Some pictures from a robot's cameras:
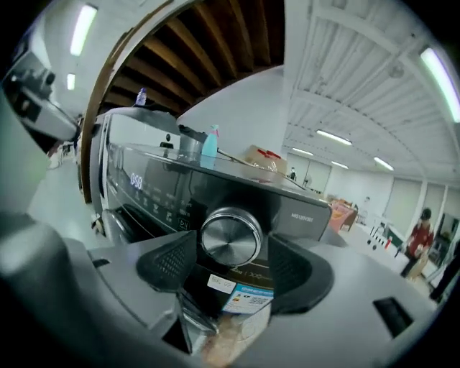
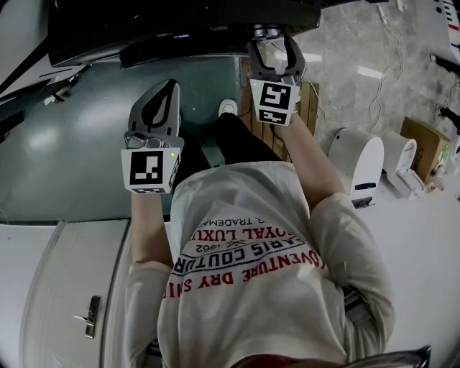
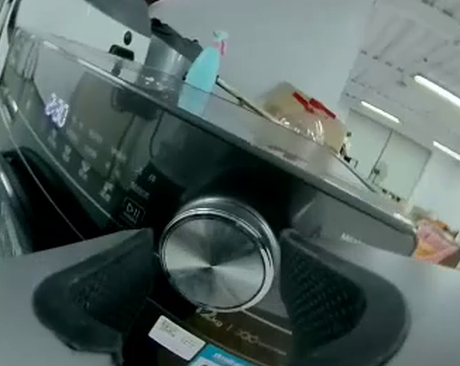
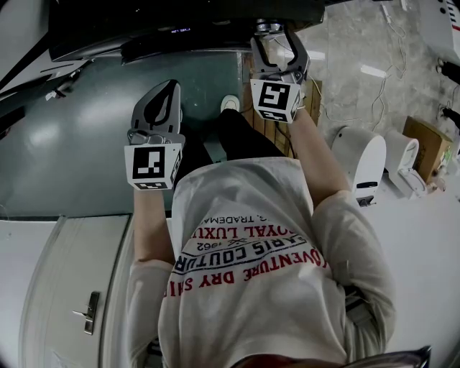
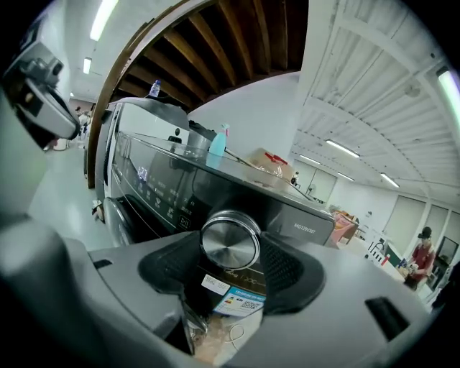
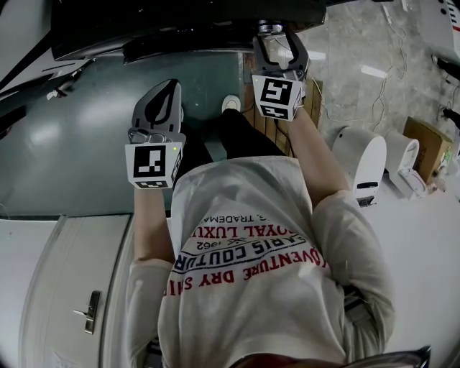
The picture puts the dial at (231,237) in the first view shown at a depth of 3.8 inches.
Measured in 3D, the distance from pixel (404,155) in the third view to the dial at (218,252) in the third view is 302.1 inches.
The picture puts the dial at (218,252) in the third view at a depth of 4.3 inches.
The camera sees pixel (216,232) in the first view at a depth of 4.0 inches.
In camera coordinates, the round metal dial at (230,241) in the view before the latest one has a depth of 3.6 inches.
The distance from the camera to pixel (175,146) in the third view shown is 4.7 inches.
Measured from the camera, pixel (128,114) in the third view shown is 4.9 inches away.
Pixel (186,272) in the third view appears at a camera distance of 4.6 inches.
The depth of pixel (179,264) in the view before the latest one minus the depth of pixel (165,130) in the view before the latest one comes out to -20.0 inches.
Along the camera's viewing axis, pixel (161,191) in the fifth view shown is 5.3 inches out.
